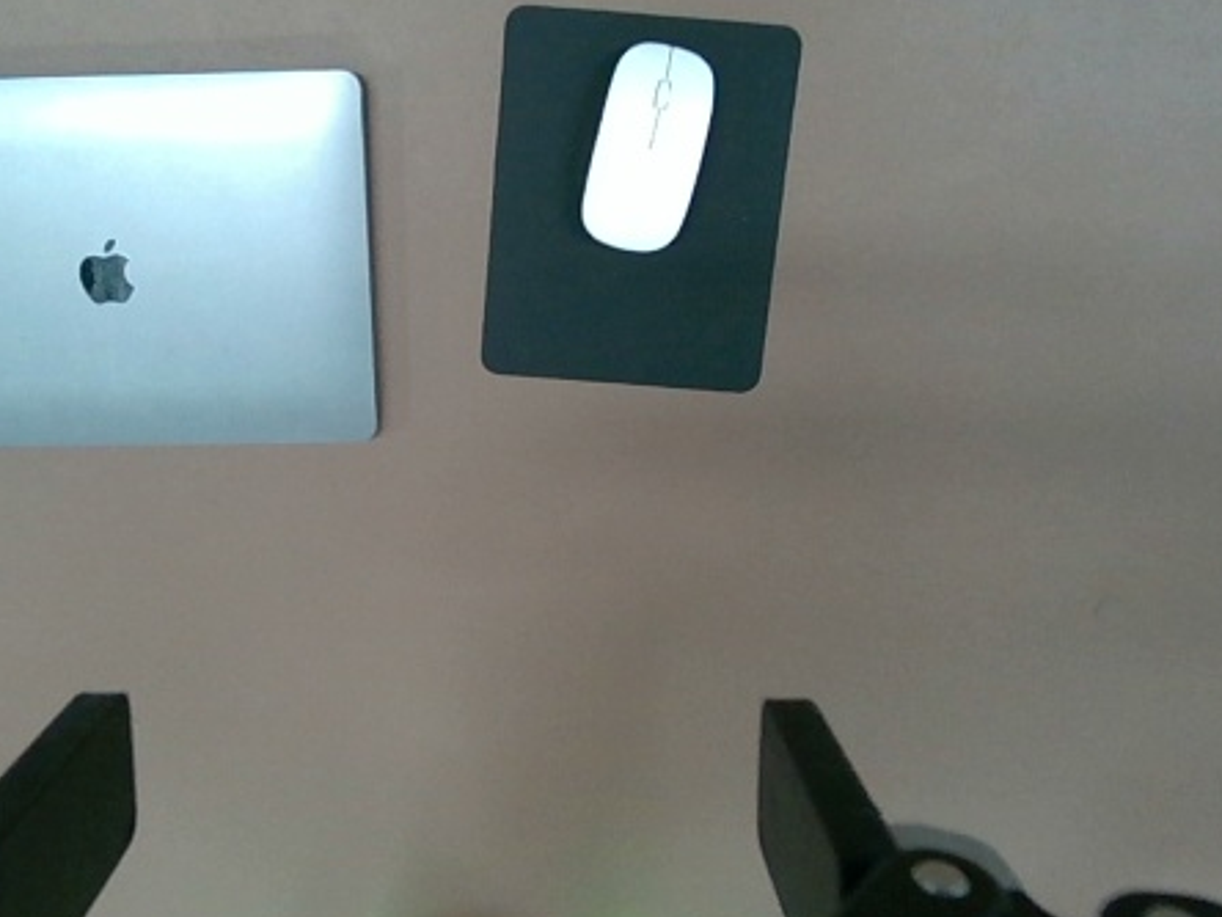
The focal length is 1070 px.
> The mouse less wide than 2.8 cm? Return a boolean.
False
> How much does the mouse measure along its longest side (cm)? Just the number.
11.1
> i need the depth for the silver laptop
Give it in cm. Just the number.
60.7
